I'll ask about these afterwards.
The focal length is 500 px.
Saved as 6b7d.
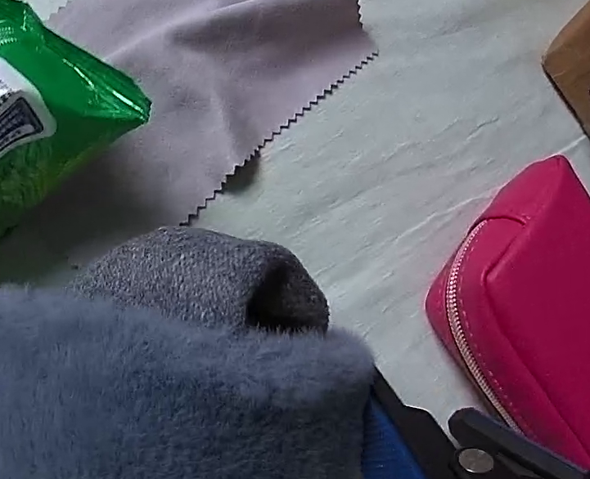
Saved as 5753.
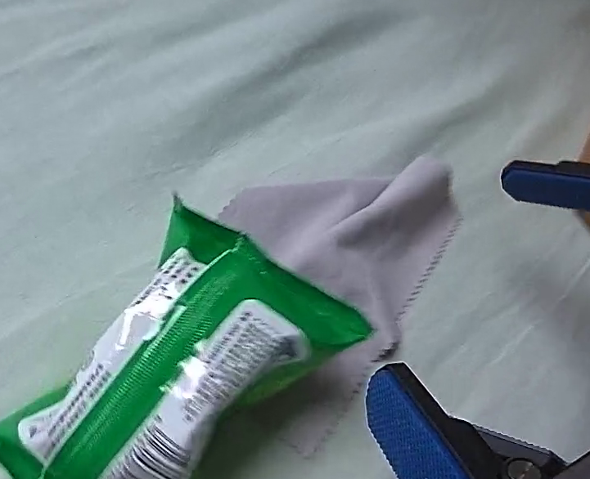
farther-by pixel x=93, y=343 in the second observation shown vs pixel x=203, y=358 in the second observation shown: 2.2 cm
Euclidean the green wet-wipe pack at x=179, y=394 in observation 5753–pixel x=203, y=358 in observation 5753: 1.2 cm
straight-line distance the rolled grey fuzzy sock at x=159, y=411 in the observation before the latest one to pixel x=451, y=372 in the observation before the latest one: 10.6 cm
